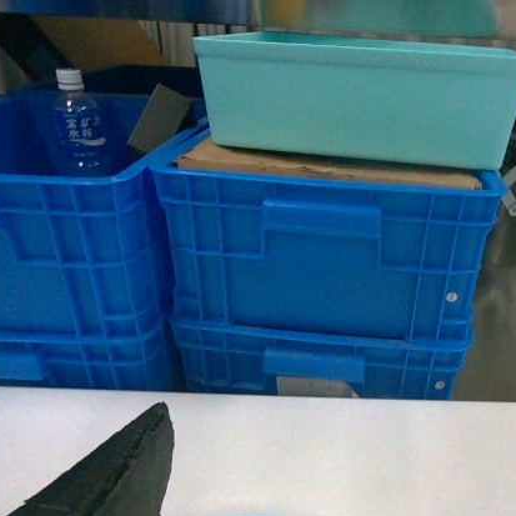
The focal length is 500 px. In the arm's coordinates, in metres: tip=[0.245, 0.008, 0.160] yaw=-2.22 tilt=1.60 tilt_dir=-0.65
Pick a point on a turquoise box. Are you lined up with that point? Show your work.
Turquoise box: pixel (359, 94)
Where the gripper would land, going straight down: below the picture
Error right in the picture ≈ 0.010 m
Error up in the picture ≈ 0.425 m
Picture right, in the arm's axes = (cos(yaw), sin(yaw)) = (cos(-2.22), sin(-2.22)) = (-0.605, -0.797)
Picture up, in the arm's axes = (-sin(yaw), cos(yaw)) = (0.797, -0.605)
Move = error right × picture right + error up × picture up = 0.010 × (-0.605, -0.797) + 0.425 × (0.797, -0.605) = (0.333, -0.265) m
Target = tip + move = (0.245, 0.008) + (0.333, -0.265) = (0.578, -0.257) m
Length of the move = √(0.333² + (-0.265)²) = 0.426 m
Lined up (within 0.02 m)? 0.426 ≥ 0.02, so no
